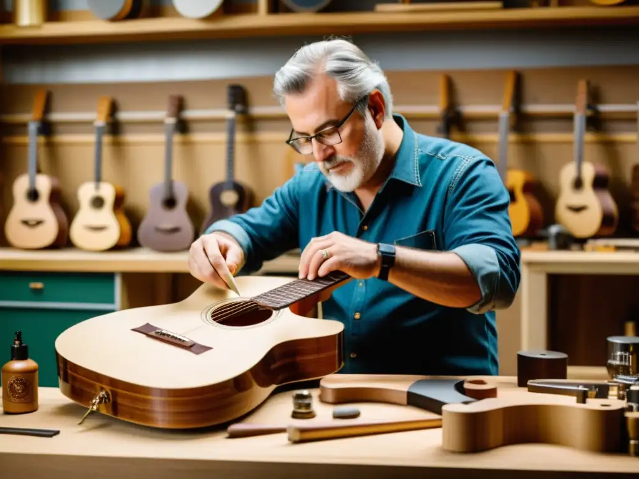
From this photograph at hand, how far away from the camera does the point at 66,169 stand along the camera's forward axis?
12.7 feet

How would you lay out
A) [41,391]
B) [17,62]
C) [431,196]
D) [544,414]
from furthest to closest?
[17,62] > [431,196] > [41,391] > [544,414]

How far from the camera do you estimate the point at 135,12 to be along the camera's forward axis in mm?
3551

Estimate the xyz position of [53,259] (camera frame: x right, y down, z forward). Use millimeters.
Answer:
(-1210, 93, 3155)

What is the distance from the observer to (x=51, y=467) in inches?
37.1

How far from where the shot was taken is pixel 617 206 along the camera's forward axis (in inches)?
135

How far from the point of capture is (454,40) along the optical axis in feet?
11.6

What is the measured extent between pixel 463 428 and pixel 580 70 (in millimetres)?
2951

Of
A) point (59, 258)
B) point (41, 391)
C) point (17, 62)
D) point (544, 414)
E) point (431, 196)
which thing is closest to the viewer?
point (544, 414)

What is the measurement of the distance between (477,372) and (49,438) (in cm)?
95

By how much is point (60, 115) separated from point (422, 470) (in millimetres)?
3502

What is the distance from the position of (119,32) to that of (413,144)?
237 cm

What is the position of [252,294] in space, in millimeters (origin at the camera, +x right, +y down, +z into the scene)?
(-141, 116, 1458)

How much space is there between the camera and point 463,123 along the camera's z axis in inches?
139

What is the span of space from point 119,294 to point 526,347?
182 cm

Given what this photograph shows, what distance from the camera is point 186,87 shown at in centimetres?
375

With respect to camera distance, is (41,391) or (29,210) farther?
(29,210)

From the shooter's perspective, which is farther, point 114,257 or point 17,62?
point 17,62

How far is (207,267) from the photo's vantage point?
5.09ft

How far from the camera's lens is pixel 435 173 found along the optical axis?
163cm

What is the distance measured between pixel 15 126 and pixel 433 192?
309cm

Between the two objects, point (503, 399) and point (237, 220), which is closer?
point (503, 399)

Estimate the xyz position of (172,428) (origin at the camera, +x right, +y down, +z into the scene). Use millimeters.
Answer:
(-214, 275, 1009)
